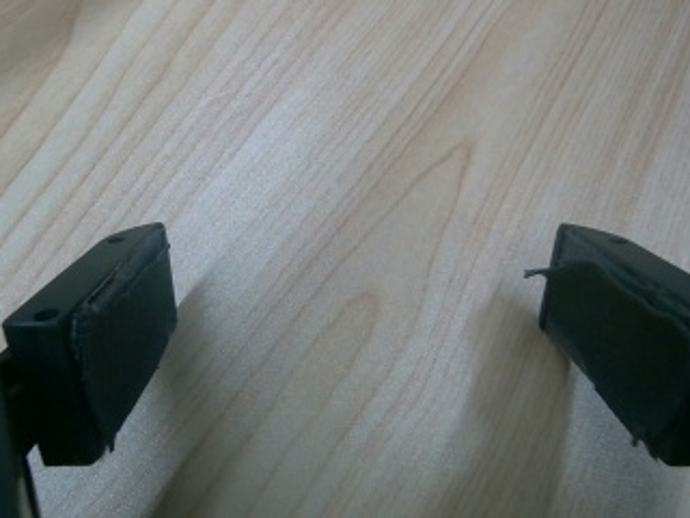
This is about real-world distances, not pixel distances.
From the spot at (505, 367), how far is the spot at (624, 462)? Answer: 2.7 cm
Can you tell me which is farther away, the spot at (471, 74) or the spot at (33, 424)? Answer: the spot at (471, 74)
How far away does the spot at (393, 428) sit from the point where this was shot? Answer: 9.2 cm
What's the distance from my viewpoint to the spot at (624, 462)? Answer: 9.1 cm
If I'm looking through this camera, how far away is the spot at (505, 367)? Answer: 9.8 cm
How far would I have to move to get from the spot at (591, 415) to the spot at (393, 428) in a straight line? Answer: 4.0 cm
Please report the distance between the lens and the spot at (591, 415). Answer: 9.5 cm
